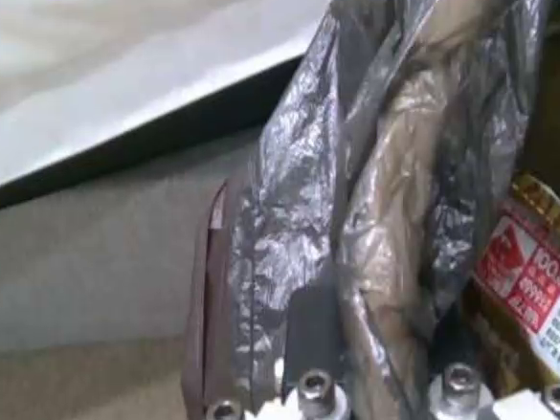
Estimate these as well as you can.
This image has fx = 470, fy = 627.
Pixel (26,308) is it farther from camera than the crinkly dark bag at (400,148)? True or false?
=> true
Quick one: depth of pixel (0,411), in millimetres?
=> It's 505 millimetres away.
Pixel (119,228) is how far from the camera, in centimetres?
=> It's 44.4 centimetres away.
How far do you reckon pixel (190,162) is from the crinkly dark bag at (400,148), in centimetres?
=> About 32.7 centimetres.
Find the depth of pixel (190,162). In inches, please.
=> 16.4 inches, roughly.
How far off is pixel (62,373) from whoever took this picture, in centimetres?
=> Roughly 52.9 centimetres.
